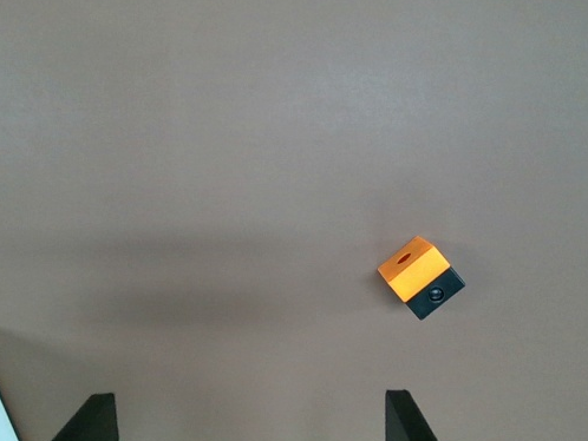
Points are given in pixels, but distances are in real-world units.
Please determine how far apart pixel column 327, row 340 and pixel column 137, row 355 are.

0.272 m

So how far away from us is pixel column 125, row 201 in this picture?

0.612 m

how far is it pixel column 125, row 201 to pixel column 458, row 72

0.468 m

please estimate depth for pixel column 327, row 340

0.641 m

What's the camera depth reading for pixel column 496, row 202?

0.616 m

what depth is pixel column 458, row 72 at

0.593 m

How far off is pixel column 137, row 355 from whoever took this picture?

0.642 m

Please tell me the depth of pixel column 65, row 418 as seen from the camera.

0.654 m

